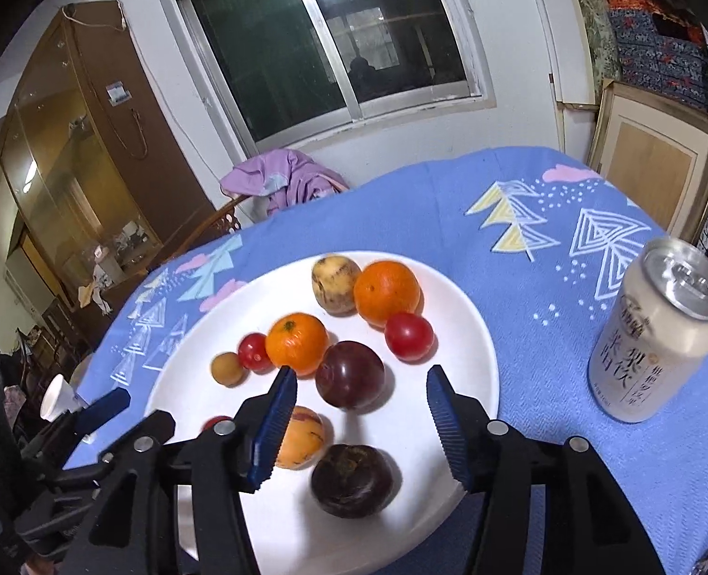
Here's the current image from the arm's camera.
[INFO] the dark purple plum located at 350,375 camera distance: 15cm
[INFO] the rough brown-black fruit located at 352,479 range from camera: 11cm
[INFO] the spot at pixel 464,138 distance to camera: 102cm
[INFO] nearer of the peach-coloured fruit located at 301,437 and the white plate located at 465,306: The peach-coloured fruit
